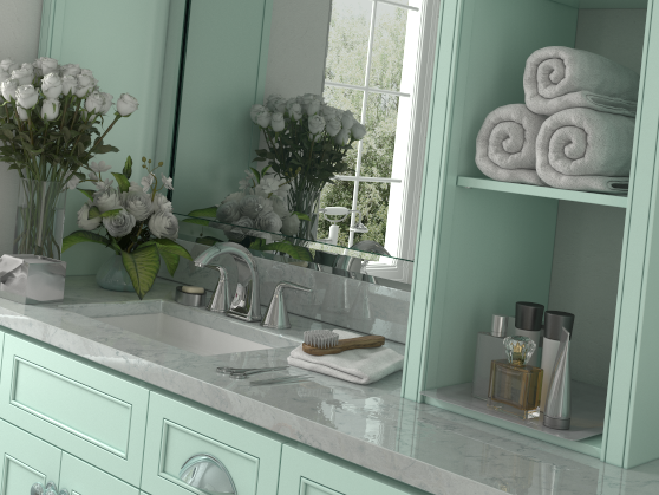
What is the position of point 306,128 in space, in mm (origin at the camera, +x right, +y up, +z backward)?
(-65, 335, -2923)

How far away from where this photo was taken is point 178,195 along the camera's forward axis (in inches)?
131

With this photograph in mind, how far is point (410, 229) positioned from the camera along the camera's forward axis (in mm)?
2672

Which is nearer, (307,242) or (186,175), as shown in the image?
(307,242)

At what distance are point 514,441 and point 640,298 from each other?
0.35m

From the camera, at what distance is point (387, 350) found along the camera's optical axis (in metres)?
2.40

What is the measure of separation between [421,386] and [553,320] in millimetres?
292

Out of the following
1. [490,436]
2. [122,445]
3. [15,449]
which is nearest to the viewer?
[490,436]

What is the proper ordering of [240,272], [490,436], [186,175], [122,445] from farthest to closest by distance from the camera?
[186,175] > [240,272] > [122,445] > [490,436]

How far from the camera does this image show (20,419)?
2.59 meters

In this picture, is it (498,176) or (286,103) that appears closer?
(498,176)

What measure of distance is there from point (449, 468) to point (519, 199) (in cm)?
75

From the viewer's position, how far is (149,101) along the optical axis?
3330mm

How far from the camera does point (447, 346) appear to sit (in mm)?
2142

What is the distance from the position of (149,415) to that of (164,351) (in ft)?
0.51

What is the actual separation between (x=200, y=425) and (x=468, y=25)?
0.96 meters

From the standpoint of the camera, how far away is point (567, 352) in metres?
1.91

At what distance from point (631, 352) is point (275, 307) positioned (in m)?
1.14

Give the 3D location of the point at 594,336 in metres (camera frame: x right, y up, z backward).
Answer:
(0.58, -0.19, -2.32)

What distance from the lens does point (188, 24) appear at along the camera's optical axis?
3.28 m

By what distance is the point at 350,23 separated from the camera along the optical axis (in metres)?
2.80

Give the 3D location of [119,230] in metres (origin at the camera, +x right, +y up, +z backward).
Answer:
(-0.59, 0.05, -2.95)
